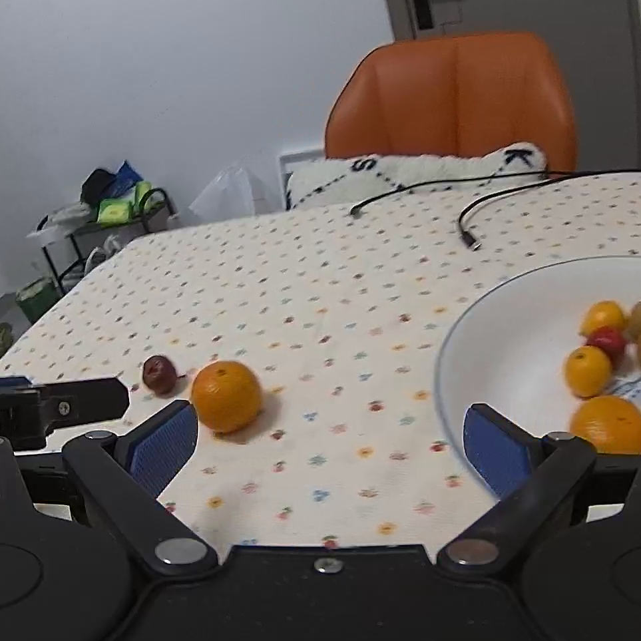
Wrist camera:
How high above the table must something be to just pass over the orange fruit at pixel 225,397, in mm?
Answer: About 36 millimetres.
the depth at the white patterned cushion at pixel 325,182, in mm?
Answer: About 885 millimetres.
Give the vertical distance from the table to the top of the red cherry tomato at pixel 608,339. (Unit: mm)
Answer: About 27 millimetres.
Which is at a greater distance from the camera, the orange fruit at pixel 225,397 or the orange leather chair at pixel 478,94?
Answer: The orange leather chair.
